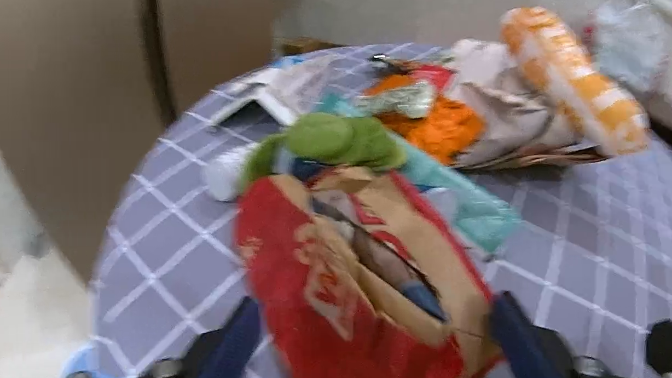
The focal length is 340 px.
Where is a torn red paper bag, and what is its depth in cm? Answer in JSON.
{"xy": [349, 309], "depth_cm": 10.3}
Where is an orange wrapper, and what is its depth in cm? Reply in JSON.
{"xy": [442, 125], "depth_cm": 20.2}
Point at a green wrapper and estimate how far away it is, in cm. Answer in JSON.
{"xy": [329, 141], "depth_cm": 16.7}
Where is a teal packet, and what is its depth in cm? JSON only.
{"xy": [463, 198], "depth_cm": 17.7}
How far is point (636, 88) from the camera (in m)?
0.737
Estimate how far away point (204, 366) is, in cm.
6.8
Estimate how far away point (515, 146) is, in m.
0.184
